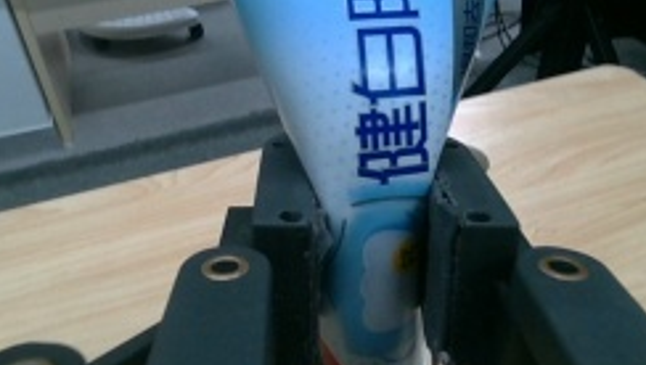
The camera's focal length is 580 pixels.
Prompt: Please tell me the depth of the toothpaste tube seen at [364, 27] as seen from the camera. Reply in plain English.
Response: I'd say 0.080 meters.

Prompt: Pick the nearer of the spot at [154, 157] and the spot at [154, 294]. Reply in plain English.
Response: It looks like the spot at [154, 294] is nearer.

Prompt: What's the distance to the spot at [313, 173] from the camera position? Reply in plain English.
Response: Its depth is about 0.087 meters.

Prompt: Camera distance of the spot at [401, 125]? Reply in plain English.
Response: Approximately 0.084 meters.

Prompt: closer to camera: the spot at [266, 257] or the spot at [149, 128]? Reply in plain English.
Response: Looks like the spot at [266, 257].

